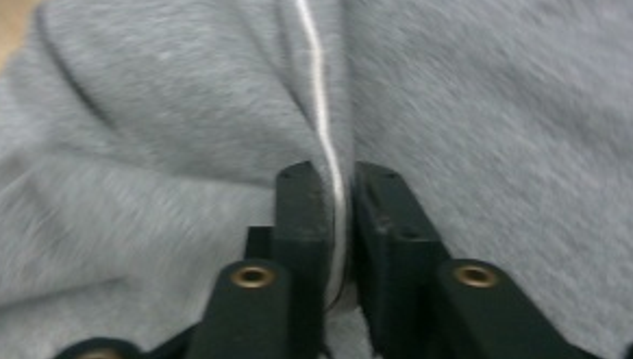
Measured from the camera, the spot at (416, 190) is 0.15 m away.
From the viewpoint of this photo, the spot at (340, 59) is 0.15 m away.
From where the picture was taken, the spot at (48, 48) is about 0.14 m away.
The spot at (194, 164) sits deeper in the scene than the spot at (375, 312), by 0.05 m.
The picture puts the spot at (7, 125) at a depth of 0.14 m.
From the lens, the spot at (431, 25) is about 0.17 m away.
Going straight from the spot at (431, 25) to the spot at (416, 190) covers 0.06 m.
